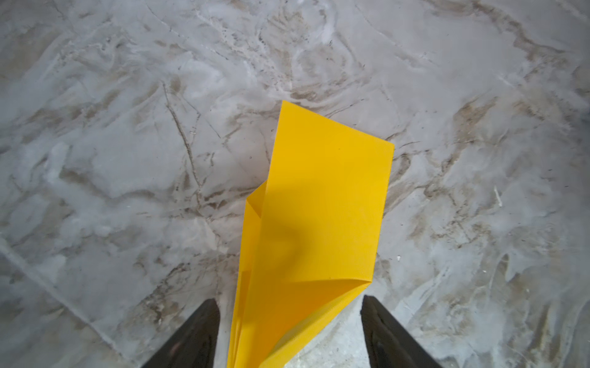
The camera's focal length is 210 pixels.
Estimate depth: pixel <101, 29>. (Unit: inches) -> Approx. 7.0 in.
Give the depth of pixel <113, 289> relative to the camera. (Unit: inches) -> Approx. 5.8 in.
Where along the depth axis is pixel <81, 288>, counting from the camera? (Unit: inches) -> Approx. 5.7 in.
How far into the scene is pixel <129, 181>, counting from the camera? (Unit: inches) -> Approx. 6.3 in.
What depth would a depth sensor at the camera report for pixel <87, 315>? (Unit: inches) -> Approx. 5.6 in.
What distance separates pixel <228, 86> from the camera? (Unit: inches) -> Approx. 7.1 in.
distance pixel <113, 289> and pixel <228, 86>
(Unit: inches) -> Approx. 6.7 in.
